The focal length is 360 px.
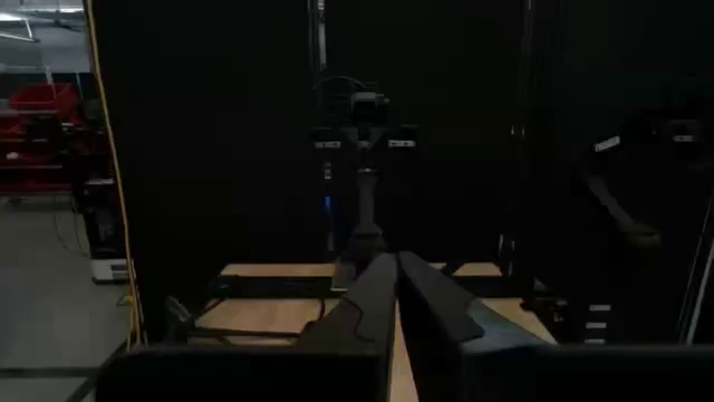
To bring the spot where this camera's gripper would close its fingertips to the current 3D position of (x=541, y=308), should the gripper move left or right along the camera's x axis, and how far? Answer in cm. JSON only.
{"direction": "right", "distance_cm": 38.2}

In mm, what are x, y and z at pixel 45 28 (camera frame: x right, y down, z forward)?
(-2716, -1514, 3090)

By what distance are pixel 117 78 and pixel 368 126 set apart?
1073 mm

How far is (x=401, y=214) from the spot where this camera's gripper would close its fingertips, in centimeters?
122.2

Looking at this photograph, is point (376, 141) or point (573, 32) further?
point (573, 32)

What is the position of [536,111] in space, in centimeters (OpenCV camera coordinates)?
(59.0, -31.1, 120.3)

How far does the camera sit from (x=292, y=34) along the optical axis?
119.8 centimetres

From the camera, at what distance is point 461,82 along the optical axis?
4.031 feet

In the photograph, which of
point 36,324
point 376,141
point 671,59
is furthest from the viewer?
point 36,324

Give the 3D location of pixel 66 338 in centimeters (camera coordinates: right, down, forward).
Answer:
(-156.8, 72.0, 190.9)

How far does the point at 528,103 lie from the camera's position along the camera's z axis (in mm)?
1196

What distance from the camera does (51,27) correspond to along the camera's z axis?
10.119 ft

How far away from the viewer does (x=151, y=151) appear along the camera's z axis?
1289 mm

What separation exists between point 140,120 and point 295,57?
59.1cm

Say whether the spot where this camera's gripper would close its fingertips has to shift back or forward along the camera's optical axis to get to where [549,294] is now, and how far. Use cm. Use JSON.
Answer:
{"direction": "forward", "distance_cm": 71.1}

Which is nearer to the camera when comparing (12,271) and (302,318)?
(302,318)

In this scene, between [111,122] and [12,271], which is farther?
[12,271]

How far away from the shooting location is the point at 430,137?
126.3 centimetres

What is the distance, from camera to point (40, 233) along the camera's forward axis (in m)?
3.187

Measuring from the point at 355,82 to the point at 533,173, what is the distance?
0.693m

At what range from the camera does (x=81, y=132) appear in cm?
231.2

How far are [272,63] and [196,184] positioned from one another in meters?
0.512

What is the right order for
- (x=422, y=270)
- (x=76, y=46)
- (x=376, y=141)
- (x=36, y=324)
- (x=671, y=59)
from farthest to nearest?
(x=76, y=46), (x=36, y=324), (x=671, y=59), (x=376, y=141), (x=422, y=270)

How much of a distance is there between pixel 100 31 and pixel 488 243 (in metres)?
1.525

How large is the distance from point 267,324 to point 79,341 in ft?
5.936

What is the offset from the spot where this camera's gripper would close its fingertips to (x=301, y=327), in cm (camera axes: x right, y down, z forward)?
(-12.7, 23.0, 61.7)

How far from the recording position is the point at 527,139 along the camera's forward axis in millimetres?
1220
